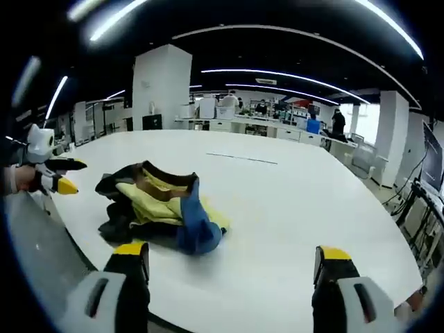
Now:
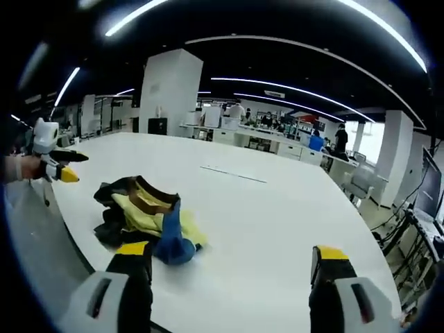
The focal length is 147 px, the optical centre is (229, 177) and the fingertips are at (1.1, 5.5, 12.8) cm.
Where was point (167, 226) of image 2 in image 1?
[187, 210]
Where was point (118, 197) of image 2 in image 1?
[124, 186]
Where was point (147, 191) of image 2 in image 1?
[156, 177]
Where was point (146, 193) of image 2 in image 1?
[155, 179]
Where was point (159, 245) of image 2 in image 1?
[182, 233]
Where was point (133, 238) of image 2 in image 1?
[145, 232]
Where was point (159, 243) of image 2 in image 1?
[181, 230]
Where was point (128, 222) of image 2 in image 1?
[138, 213]
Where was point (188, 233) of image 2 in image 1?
[211, 216]
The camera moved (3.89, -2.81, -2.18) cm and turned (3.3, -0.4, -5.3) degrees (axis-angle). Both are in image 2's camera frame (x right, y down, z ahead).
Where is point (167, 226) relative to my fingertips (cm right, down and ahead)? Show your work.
Match in image 1: (187, 210)
Lens distortion: too large to triangulate
Depth ≈ 19.5 cm
Right of the camera ≈ -9.2 cm
Down from the camera ≈ 7.2 cm
From the fingertips = (right, down, depth) − fingertips = (-9.2, 7.2, 19.5) − (1.1, 5.5, 12.8) = (-10.3, 1.7, 6.7) cm
Would closing now pinch that exact spot? no
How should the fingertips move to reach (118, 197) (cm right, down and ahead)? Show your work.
Match in image 1: (124, 186)
Lens distortion: too large to triangulate
Depth ≈ 22.8 cm
Right of the camera ≈ -22.1 cm
Down from the camera ≈ 3.9 cm
From the fingertips = (right, down, depth) − fingertips = (-22.1, 3.9, 22.8) − (1.1, 5.5, 12.8) = (-23.2, -1.6, 10.0) cm
Would closing now pinch that exact spot? no
